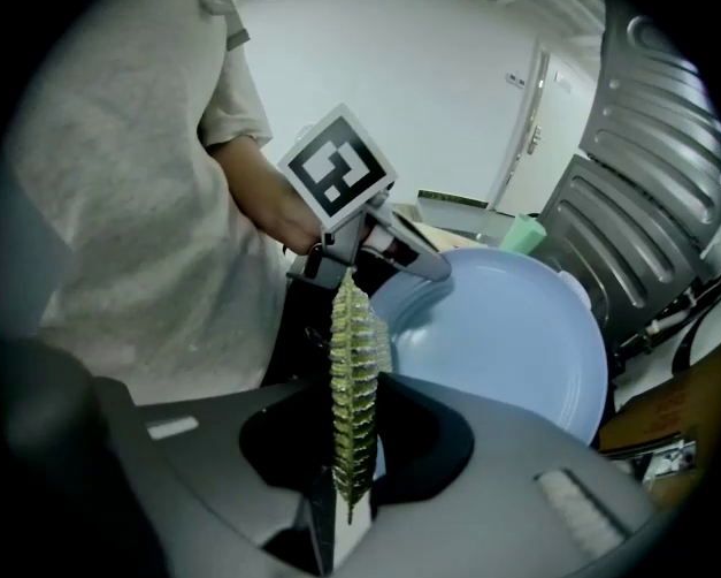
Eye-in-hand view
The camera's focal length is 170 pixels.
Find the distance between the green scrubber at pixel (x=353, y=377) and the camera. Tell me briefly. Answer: Estimated at 8 cm.
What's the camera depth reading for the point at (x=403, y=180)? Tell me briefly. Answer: About 172 cm from the camera.
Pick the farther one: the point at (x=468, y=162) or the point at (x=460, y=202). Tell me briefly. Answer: the point at (x=460, y=202)
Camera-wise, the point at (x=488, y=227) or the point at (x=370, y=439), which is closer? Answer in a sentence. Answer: The point at (x=370, y=439) is nearer.
